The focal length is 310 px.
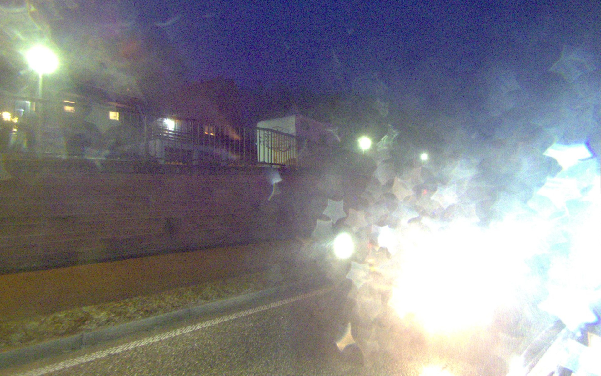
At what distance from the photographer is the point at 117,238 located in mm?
5806

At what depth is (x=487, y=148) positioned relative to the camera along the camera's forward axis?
30654mm

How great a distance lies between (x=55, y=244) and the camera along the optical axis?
5235 mm

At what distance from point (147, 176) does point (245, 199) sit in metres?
2.26

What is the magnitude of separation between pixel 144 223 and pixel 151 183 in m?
0.78

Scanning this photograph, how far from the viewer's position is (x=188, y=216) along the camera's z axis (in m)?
6.65

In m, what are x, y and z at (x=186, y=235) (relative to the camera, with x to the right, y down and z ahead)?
(-2.35, 1.04, 6.61)

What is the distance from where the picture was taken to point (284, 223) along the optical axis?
844 centimetres

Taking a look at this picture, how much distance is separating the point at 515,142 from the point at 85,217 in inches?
1106

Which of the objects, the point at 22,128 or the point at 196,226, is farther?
the point at 22,128

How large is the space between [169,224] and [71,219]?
164 cm

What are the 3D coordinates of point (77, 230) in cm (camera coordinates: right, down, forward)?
(-382, 77, 542)

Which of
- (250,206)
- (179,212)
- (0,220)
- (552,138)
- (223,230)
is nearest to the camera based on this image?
(0,220)

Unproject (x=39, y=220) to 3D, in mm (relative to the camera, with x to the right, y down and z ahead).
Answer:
(-4235, 569, 5125)

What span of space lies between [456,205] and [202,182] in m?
5.08

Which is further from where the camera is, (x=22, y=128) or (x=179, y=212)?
(x=22, y=128)

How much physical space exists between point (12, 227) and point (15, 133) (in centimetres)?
1426

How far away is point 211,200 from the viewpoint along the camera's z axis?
276 inches

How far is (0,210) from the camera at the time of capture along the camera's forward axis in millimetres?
4821

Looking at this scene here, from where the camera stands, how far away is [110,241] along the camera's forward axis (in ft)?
18.7

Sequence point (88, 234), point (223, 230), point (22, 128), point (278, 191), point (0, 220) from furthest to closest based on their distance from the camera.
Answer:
1. point (22, 128)
2. point (278, 191)
3. point (223, 230)
4. point (88, 234)
5. point (0, 220)

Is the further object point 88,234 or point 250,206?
point 250,206

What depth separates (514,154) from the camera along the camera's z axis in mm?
24138
